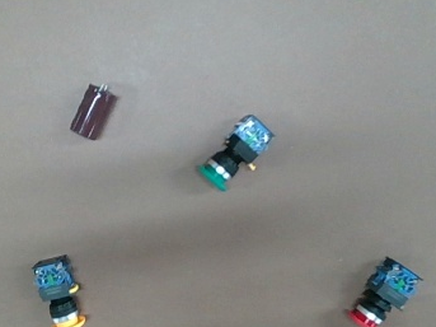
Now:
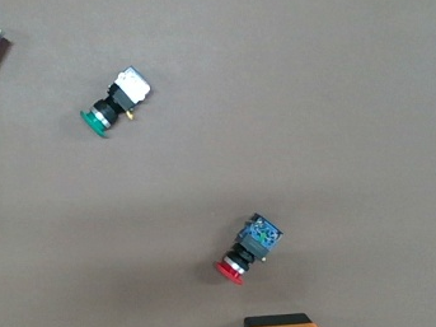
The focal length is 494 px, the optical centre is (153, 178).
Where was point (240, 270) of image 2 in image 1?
[377, 320]
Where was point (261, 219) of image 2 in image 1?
[397, 265]
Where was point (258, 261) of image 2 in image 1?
[396, 309]
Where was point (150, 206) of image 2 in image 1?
[274, 257]
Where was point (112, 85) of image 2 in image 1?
[231, 136]
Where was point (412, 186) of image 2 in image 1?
out of view
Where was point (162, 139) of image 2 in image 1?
[283, 186]
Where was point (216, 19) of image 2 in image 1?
[337, 54]
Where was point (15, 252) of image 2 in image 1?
[134, 313]
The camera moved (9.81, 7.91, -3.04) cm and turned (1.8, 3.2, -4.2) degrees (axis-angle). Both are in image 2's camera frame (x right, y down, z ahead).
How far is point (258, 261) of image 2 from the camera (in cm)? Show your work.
Match in image 1: (396, 309)
Lens distortion: small
Corrected for the turn = (396, 309) rotated by (-1.8, -3.2, 4.2) degrees = (354, 339)
Parallax in x = 354 - 258 = 96 px
Pixels from centre = 354 - 153 = 201 px
Depth = (focal length * move right - pixels from centre * move ahead) / parallax = (494 * 9.81 - 201 * (-3.04)) / 96 = (4846.14 - (-611.04)) / 96 = 5457.18 / 96 = 56.8 cm
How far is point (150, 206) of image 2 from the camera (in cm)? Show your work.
Match in image 1: (274, 257)
Lens distortion: small
Corrected for the turn = (274, 257) rotated by (-1.8, -3.2, 4.2) degrees = (239, 280)
Parallax in x = 239 - 150 = 89 px
Pixels from centre = 239 - 153 = 86 px
Depth = (focal length * move right - pixels from centre * move ahead) / parallax = (494 * 9.81 - 86 * (-3.04)) / 89 = (4846.14 - (-261.44)) / 89 = 5107.58 / 89 = 57.4 cm
